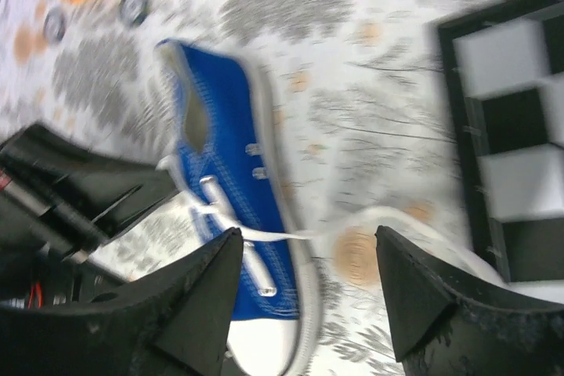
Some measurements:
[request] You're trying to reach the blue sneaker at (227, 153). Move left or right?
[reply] left
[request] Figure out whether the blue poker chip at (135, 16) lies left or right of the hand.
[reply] left
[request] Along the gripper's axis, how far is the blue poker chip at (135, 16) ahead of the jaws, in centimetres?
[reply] 27.5 centimetres
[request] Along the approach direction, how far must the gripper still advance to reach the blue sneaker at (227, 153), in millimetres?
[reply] 86 millimetres
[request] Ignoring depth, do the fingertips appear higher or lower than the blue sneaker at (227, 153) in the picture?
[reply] lower
